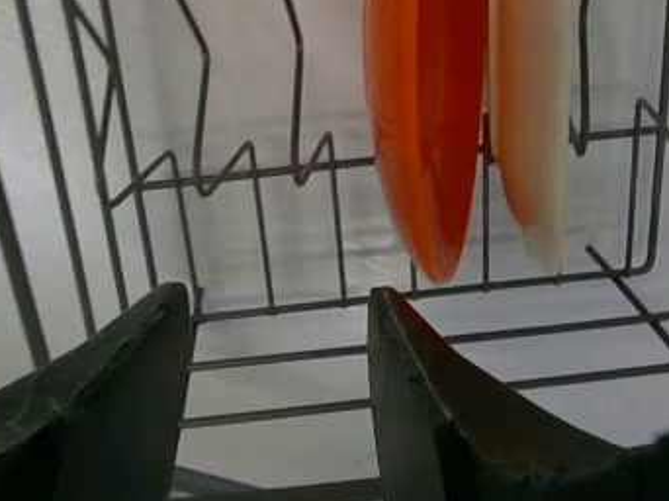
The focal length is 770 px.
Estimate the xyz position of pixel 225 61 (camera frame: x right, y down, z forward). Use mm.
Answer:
(-42, -74, 295)

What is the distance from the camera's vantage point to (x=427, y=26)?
17.3 cm

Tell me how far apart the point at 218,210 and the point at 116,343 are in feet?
0.708

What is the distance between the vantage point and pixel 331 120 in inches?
12.08

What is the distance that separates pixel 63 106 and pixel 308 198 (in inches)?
4.14

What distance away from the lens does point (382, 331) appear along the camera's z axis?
0.120m

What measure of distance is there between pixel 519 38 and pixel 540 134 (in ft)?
0.075

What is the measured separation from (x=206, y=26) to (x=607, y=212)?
18.6 cm

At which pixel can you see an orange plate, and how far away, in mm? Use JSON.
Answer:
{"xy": [425, 14], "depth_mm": 170}

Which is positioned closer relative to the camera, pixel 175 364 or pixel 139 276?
pixel 175 364

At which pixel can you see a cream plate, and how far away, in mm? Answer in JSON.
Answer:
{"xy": [536, 14], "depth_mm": 169}

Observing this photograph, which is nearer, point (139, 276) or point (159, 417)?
point (159, 417)

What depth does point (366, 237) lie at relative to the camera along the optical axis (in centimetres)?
32.9

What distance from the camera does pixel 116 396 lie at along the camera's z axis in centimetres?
9.5

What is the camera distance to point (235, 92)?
0.985 ft

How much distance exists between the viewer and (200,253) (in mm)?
329

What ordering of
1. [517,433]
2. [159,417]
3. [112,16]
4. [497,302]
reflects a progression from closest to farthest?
[517,433], [159,417], [112,16], [497,302]

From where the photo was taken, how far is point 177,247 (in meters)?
0.327

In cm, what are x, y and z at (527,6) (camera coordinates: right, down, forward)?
(4.4, -5.5, 17.2)
